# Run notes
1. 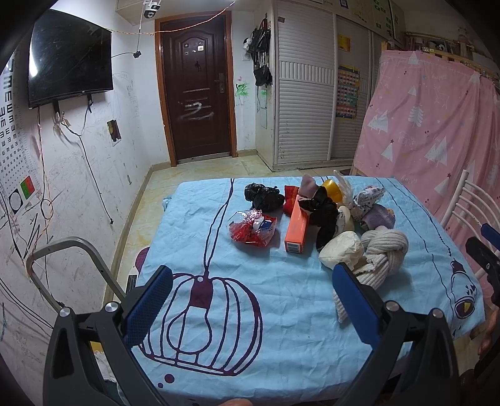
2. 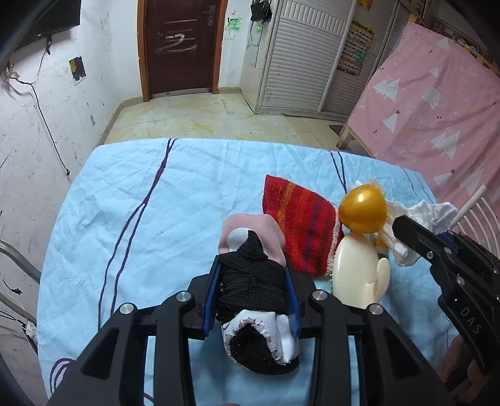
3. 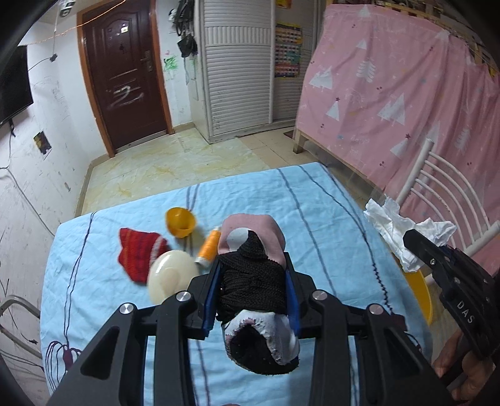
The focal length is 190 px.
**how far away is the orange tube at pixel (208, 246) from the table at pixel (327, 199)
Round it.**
approx. 20 cm

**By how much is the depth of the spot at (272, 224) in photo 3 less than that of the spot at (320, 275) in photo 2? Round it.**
2 cm

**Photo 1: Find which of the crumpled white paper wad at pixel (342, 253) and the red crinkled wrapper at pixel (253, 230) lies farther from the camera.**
the red crinkled wrapper

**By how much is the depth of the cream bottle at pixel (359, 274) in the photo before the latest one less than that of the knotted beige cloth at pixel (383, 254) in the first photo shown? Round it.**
7 cm

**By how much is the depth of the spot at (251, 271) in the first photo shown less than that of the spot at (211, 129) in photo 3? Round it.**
156 cm

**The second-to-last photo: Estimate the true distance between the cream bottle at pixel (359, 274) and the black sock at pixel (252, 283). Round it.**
approx. 8 cm

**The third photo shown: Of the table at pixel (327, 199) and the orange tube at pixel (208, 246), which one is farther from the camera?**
the table

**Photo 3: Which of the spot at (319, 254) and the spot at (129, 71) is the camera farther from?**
the spot at (129, 71)

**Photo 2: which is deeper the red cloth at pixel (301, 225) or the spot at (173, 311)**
the red cloth at pixel (301, 225)

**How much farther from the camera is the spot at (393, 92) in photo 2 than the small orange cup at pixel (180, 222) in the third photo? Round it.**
66 cm

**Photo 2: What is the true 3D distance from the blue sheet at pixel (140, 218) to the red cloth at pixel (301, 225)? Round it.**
approx. 13 cm

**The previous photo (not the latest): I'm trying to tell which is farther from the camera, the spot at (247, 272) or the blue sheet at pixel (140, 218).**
the blue sheet at pixel (140, 218)

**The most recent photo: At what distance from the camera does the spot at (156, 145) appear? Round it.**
approx. 194 cm

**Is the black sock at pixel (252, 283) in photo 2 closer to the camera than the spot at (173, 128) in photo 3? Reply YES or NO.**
YES

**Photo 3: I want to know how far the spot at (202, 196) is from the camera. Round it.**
approx. 30 cm

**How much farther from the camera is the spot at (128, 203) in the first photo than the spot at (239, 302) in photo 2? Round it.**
137 cm

